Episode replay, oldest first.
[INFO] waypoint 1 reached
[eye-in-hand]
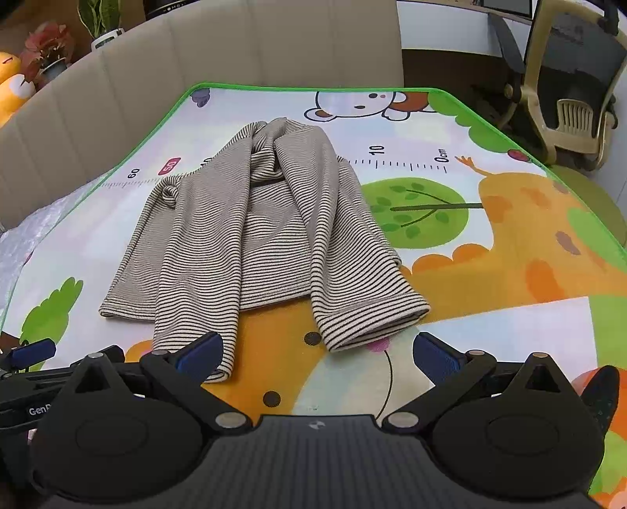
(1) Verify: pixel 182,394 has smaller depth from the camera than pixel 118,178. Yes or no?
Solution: Yes
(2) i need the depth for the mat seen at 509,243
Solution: Roughly 25.6 centimeters
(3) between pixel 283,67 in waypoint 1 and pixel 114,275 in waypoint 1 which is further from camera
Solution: Pixel 283,67 in waypoint 1
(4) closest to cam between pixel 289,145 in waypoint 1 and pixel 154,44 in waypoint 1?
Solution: Pixel 289,145 in waypoint 1
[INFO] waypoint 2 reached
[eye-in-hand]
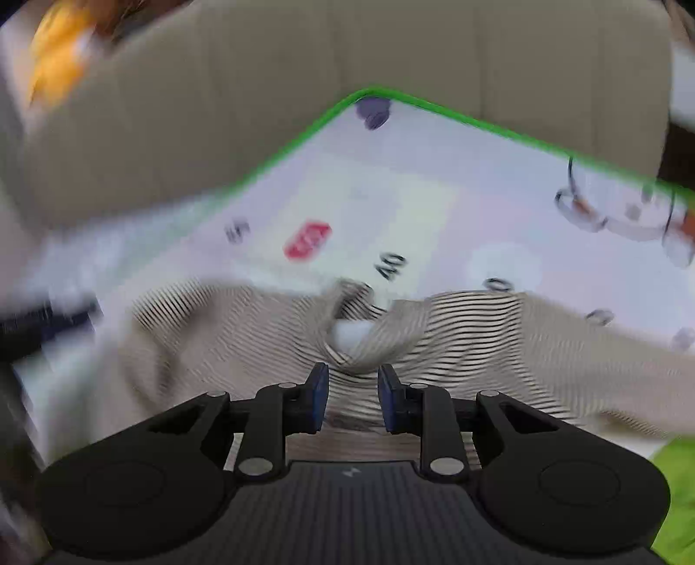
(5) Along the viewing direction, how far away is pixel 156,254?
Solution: Roughly 38.6 centimeters
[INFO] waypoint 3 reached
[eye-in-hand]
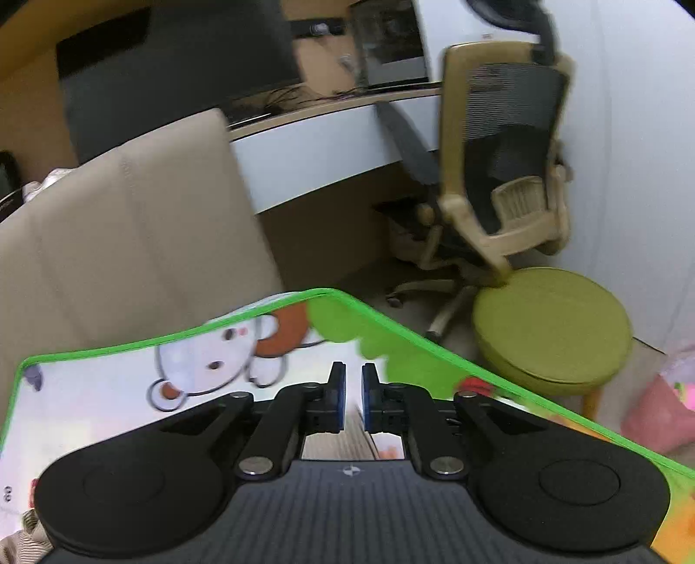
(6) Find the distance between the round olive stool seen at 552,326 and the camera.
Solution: Roughly 57.6 centimeters
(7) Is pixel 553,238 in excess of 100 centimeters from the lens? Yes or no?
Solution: No
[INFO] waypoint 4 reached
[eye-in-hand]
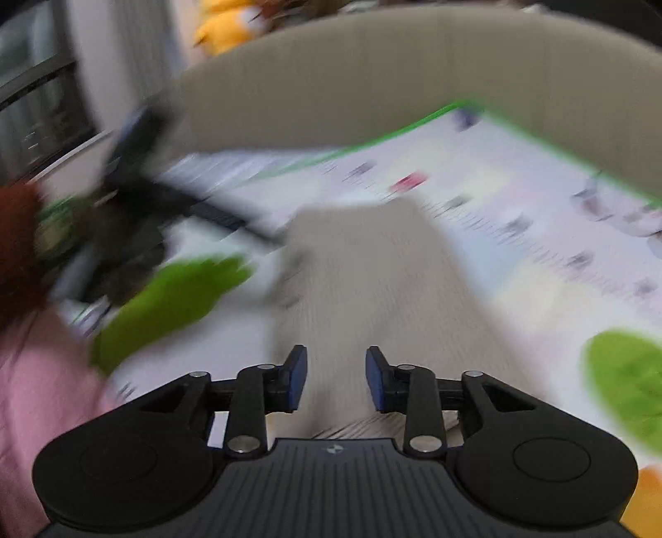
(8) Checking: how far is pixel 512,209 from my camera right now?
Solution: Roughly 36.6 centimeters
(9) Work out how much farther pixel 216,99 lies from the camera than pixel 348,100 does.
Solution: Roughly 15.5 centimeters
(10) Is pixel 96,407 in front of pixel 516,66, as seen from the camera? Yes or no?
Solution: Yes
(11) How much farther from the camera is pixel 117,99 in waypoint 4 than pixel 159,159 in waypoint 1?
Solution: 54.0 centimeters
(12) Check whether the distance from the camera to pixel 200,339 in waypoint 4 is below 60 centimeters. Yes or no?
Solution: Yes
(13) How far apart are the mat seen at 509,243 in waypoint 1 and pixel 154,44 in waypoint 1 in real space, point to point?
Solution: Roughly 75.2 centimeters
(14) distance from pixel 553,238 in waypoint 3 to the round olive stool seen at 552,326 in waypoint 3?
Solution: Roughly 23.2 centimeters
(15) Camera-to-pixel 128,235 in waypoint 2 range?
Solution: Roughly 47.8 centimeters
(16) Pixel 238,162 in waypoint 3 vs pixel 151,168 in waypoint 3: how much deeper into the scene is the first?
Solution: Roughly 9.0 centimeters
